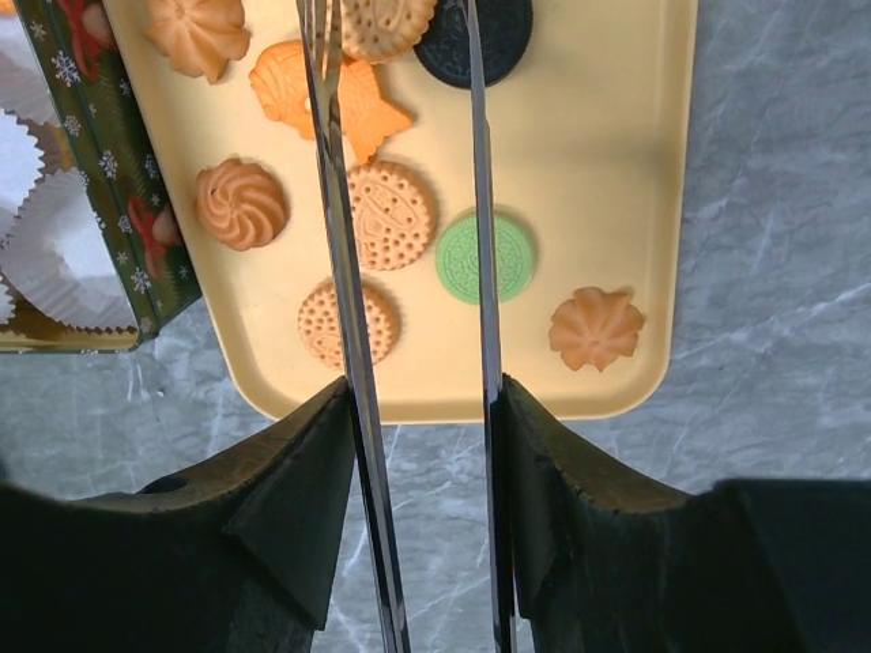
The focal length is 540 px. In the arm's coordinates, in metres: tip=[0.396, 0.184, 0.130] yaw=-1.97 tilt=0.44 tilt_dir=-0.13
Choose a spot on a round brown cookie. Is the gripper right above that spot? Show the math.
Round brown cookie: pixel (391, 203)
Where the gripper would land: (465, 263)
Error right in the image ≈ -0.032 m
Error up in the image ≈ 0.028 m
Image right, in the arm's axes = (cos(yaw), sin(yaw)) = (cos(-1.97), sin(-1.97)) = (-0.389, -0.921)
Image up, in the arm's axes = (-sin(yaw), cos(yaw)) = (0.921, -0.389)
Move = error right × image right + error up × image up = -0.032 × (-0.389, -0.921) + 0.028 × (0.921, -0.389) = (0.038, 0.019) m
Goal = tip + move = (0.396, 0.184) + (0.038, 0.019) = (0.434, 0.203) m
Distance to move = √(0.038² + 0.019²) = 0.042 m
Lined up (within 0.02 m)? 0.042 ≥ 0.02, so no
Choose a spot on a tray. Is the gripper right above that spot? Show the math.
Tray: pixel (588, 119)
Where the gripper would land: (465, 263)
Error right in the image ≈ 0.049 m
Error up in the image ≈ 0.062 m
Image right, in the arm's axes = (cos(yaw), sin(yaw)) = (cos(-1.97), sin(-1.97)) = (-0.389, -0.921)
Image up, in the arm's axes = (-sin(yaw), cos(yaw)) = (0.921, -0.389)
Move = error right × image right + error up × image up = 0.049 × (-0.389, -0.921) + 0.062 × (0.921, -0.389) = (0.038, -0.069) m
Goal = tip + move = (0.396, 0.184) + (0.038, -0.069) = (0.434, 0.115) m
Distance to move = √(0.038² + (-0.069)²) = 0.079 m
Lined up (within 0.02 m)? 0.079 ≥ 0.02, so no
